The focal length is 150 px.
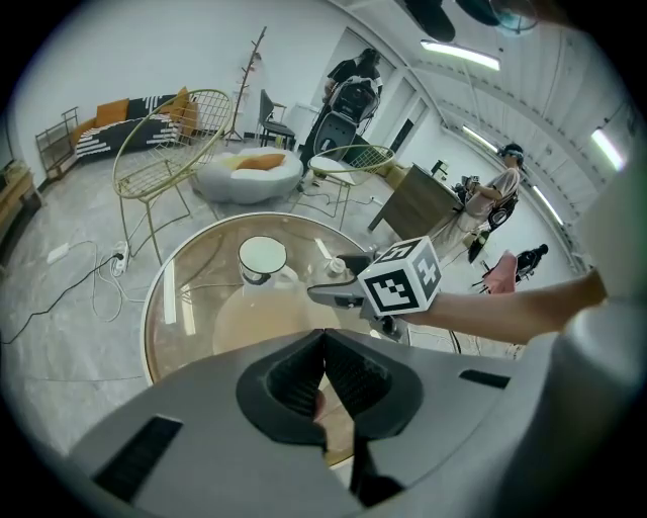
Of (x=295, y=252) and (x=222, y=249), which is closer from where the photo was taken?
(x=222, y=249)

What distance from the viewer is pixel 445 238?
1.346 metres

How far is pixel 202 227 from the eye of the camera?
795 mm

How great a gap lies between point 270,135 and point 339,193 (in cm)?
177.9

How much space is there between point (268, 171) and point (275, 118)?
1.754m

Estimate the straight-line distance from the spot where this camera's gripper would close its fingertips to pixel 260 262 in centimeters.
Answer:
15.7

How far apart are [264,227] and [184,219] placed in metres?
0.807

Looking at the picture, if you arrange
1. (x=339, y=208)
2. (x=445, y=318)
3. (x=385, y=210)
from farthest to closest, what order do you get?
1. (x=339, y=208)
2. (x=385, y=210)
3. (x=445, y=318)

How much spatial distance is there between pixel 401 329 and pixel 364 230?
52.95 inches

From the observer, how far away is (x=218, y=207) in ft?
3.066

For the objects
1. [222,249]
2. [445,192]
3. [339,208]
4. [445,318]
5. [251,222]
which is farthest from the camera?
[339,208]

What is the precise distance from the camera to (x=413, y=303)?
0.153 meters

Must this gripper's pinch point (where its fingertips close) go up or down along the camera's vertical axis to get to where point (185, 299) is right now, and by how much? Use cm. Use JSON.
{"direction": "down", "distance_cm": 4.2}

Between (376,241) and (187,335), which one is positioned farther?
(376,241)

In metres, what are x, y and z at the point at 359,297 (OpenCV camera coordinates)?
(0.053, 0.060, 0.212)

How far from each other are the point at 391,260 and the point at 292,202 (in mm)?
1268

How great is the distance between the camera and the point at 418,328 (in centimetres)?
96.7

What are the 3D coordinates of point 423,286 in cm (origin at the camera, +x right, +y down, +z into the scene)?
(11.0, 3.4, 14.8)

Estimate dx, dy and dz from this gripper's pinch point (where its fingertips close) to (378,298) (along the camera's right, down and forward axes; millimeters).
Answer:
(62, 0, 71)

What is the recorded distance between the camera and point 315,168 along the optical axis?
774 mm

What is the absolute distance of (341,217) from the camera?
1455mm

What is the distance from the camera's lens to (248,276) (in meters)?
0.221

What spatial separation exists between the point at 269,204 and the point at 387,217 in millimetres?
1046

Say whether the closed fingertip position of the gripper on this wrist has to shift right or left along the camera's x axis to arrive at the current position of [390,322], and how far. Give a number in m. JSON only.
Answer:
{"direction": "right", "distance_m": 0.100}

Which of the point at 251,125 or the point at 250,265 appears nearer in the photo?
the point at 250,265

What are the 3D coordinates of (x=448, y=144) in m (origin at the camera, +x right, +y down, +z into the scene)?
(3.844, -3.416, 3.234)

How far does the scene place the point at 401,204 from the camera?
1.195 metres
